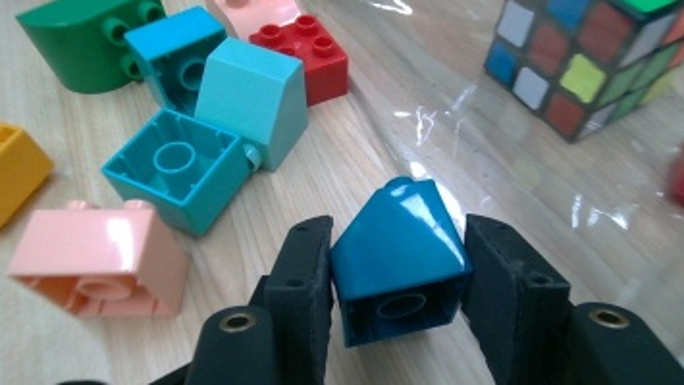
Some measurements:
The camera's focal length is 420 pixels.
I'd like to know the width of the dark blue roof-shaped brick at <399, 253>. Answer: 2.7 centimeters.
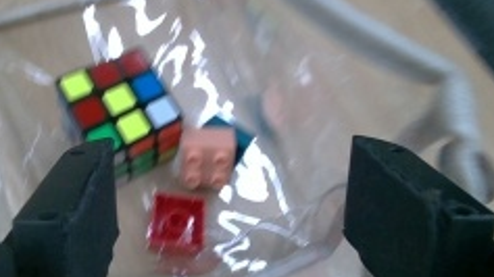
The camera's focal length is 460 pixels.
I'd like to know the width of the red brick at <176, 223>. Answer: 3.2 centimeters.
